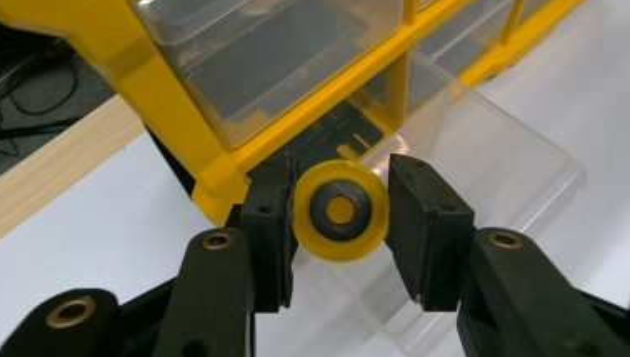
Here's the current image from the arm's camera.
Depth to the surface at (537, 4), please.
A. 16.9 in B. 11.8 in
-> B.
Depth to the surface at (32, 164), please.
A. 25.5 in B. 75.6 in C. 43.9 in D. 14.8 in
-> D.
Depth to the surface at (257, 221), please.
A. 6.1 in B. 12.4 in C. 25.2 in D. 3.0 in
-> D.
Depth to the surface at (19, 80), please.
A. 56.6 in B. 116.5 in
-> A.
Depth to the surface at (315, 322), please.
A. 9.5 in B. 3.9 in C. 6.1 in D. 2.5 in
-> A.
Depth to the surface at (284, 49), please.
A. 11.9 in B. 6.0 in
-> B.
